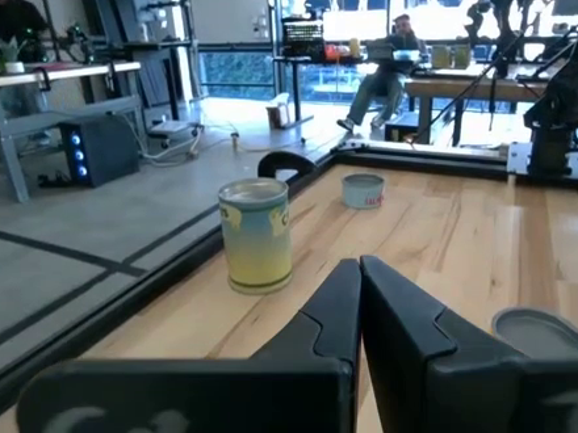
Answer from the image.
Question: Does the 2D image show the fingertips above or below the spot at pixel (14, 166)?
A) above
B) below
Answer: B) below

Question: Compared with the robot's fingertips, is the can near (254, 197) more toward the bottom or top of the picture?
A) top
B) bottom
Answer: A) top

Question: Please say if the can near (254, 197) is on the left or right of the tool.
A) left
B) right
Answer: A) left

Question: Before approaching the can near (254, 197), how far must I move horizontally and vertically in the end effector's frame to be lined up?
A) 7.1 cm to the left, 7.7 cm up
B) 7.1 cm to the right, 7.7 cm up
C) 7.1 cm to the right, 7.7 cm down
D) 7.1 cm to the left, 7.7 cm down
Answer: D) 7.1 cm to the left, 7.7 cm down

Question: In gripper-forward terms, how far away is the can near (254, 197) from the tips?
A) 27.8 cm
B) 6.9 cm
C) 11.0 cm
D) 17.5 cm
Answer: A) 27.8 cm

